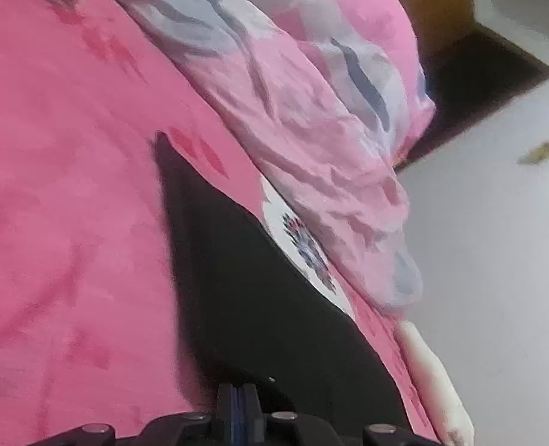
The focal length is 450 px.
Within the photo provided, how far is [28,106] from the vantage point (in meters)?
0.202

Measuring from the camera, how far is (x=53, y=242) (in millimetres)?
161

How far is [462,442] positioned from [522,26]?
2.871m

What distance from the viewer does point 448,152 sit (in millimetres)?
2338

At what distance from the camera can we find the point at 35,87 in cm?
22.1

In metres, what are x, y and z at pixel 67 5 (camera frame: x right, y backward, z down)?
(-0.191, -0.368, -0.219)

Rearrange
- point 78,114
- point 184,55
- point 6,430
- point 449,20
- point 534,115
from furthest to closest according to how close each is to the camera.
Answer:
1. point 449,20
2. point 534,115
3. point 184,55
4. point 78,114
5. point 6,430

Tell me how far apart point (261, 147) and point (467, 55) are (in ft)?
8.672

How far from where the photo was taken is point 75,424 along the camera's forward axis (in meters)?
0.119

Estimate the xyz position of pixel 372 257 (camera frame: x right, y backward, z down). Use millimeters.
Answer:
(192, -864, 63)

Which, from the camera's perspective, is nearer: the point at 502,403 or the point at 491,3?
the point at 502,403

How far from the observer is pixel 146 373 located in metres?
0.168

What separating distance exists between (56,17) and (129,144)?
155mm

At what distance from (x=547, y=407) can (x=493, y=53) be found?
2.184m

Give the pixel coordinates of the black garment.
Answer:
(231,269)

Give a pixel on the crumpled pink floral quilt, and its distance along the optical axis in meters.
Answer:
(291, 76), 0.760 meters

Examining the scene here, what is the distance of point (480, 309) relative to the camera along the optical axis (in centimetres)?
178.3

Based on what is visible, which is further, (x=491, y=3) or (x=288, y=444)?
(x=491, y=3)

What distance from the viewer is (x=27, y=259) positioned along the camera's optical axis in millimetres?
142
